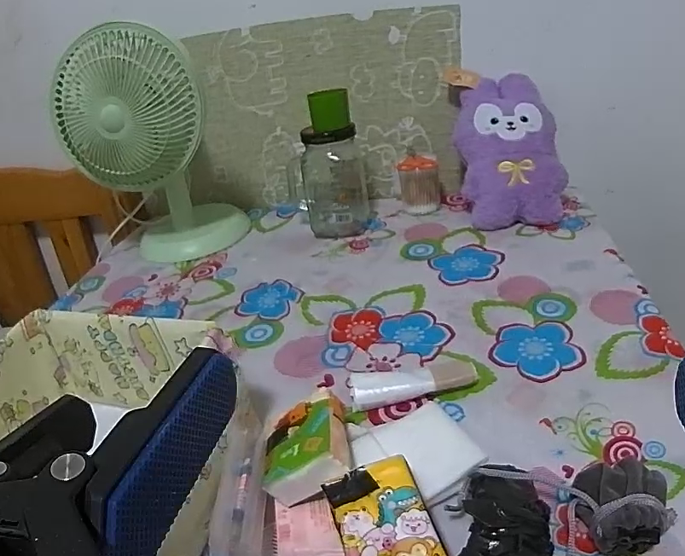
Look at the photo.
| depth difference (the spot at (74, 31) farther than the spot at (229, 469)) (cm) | 44 |
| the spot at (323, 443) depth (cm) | 30 |
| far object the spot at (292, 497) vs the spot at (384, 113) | spot at (384, 113) |
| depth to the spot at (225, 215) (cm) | 77 |
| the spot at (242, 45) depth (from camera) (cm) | 73 |
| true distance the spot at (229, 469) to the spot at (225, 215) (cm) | 51 |
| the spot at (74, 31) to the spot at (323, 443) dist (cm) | 82 |
